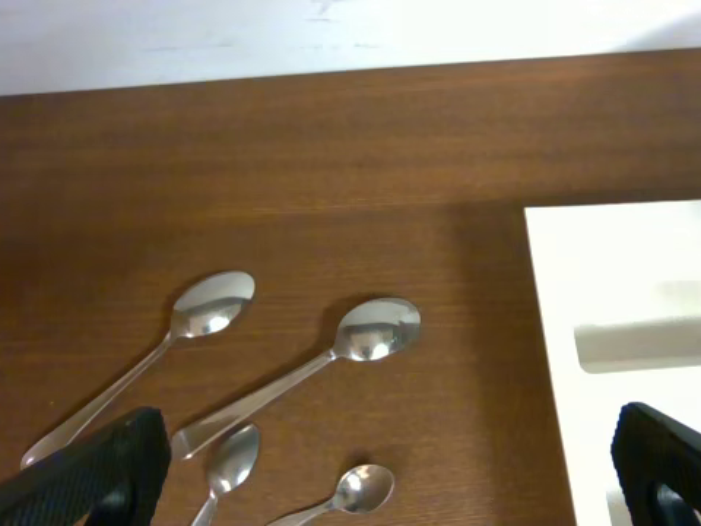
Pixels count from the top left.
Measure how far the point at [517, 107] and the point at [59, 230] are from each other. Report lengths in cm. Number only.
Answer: 39.8
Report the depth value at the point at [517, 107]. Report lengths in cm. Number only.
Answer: 41.1
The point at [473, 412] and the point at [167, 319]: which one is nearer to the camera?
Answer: point at [473, 412]
